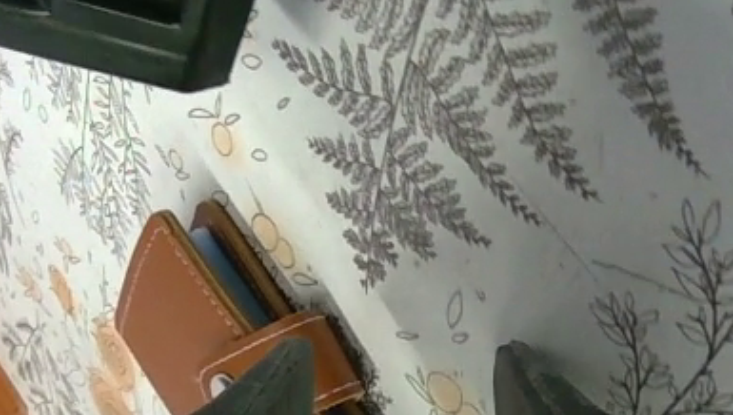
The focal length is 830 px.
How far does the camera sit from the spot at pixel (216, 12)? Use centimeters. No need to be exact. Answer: Approximately 13 centimeters
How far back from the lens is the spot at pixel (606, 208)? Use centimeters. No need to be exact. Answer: Approximately 12 centimeters
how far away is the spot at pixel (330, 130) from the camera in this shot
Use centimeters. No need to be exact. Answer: Approximately 17 centimeters
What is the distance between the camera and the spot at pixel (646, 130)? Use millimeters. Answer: Approximately 113 millimeters
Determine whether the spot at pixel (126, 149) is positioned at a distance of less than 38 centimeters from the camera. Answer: Yes
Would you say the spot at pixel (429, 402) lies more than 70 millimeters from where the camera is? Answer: Yes
